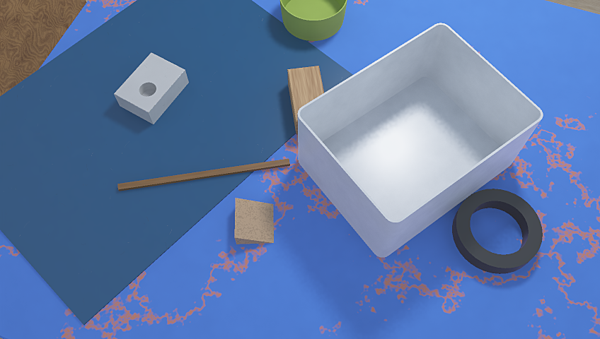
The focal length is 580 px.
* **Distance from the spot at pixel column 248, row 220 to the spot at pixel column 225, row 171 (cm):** 9
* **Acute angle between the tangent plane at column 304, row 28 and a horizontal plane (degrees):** 86
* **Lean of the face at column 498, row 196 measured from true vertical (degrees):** 90
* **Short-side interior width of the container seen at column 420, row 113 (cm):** 19
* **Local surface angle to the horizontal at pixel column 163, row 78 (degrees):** 0
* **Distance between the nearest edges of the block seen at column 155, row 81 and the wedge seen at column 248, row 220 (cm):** 19
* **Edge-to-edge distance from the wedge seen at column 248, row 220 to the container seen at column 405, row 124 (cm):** 7
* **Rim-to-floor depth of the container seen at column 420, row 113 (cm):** 12
